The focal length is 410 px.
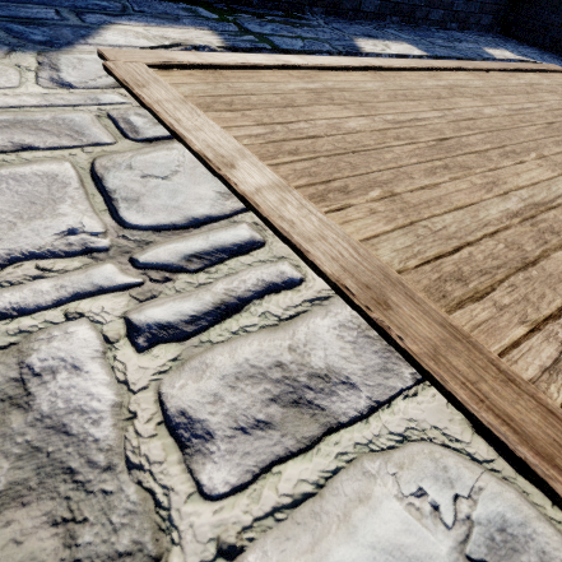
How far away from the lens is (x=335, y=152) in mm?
1997

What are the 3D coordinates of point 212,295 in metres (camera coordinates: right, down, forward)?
(-0.18, 0.04, 1.09)

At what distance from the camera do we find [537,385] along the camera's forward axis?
1.08 m

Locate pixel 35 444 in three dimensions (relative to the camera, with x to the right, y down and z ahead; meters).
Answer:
(-0.44, 0.29, 0.72)

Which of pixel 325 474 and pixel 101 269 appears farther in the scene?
pixel 101 269

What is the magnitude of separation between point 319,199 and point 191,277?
2.27 feet

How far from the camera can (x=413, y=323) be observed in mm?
1113

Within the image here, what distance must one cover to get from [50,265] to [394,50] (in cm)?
434

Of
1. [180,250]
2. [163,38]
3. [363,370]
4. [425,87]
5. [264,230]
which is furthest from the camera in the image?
[425,87]

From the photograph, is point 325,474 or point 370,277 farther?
point 370,277

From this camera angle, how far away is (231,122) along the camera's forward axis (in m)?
2.00

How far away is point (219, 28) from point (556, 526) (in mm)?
3807

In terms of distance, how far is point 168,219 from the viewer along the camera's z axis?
1.30 metres

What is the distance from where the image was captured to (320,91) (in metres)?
2.67

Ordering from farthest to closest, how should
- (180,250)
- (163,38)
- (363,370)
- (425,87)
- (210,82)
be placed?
1. (425,87)
2. (163,38)
3. (210,82)
4. (180,250)
5. (363,370)

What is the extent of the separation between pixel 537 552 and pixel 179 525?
26.0 inches

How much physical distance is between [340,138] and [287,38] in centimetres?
207

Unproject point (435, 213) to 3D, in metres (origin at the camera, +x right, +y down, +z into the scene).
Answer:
(0.65, -0.28, 1.73)

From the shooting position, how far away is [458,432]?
920mm

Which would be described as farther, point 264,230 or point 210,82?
point 210,82

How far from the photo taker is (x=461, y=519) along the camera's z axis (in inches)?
30.5

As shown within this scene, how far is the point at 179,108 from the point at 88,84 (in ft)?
1.62

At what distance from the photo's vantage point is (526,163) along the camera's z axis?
2.42 m
